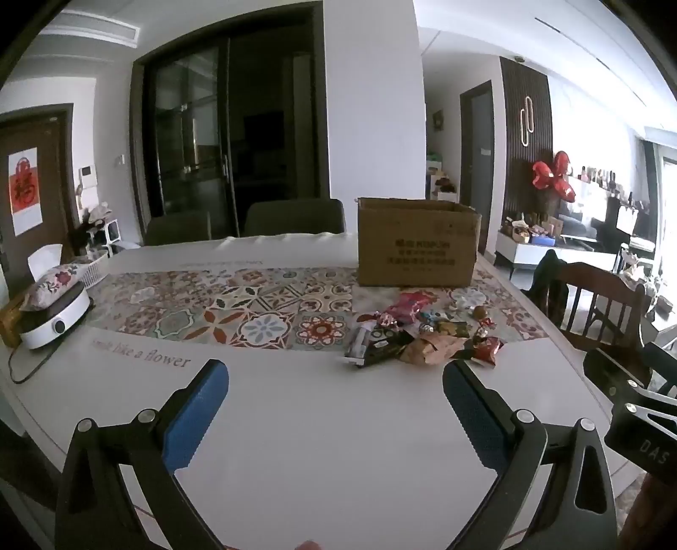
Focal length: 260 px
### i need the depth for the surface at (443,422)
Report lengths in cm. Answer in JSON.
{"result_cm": 22.7}

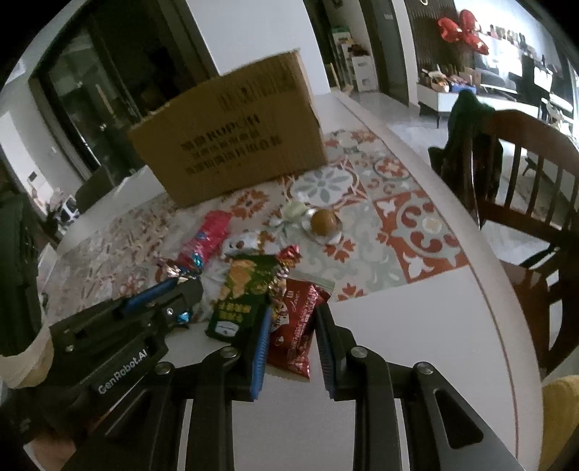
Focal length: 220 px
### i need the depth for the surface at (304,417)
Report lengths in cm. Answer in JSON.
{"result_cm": 11.5}

